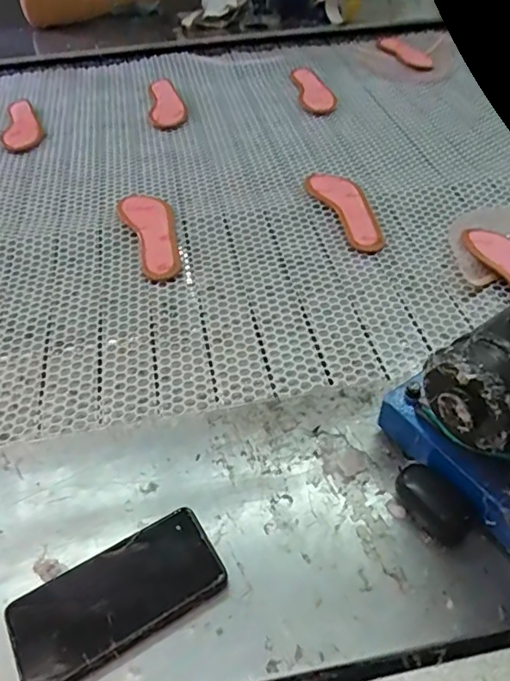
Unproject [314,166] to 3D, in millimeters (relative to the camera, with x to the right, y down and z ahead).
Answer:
(107, -309, 962)

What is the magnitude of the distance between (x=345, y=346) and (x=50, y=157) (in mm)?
722

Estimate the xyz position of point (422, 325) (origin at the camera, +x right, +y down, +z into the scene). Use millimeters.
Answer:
(208, -19, 671)

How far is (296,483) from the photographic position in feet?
1.655

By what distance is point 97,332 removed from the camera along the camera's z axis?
68.9 centimetres

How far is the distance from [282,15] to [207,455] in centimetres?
126.8

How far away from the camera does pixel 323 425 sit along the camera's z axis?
21.33 inches

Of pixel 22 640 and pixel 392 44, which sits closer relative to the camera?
pixel 22 640

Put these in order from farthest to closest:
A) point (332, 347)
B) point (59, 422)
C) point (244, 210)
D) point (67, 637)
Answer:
point (244, 210)
point (332, 347)
point (59, 422)
point (67, 637)

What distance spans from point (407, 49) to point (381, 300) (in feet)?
2.807

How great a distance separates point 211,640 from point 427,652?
0.163 m

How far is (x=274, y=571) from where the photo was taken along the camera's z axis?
448 millimetres

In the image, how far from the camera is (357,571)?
0.445m

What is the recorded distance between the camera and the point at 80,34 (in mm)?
1337

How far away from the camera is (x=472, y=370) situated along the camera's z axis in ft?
1.289

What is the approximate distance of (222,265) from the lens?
779 mm

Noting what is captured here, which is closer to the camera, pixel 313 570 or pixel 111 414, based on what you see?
pixel 313 570

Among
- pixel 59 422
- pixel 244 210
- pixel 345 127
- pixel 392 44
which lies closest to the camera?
pixel 59 422

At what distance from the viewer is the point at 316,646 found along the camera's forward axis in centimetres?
40.8

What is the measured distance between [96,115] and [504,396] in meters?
1.053

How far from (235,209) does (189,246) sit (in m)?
0.114

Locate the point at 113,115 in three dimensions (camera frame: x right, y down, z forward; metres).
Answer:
(-0.298, -0.473, 1.134)
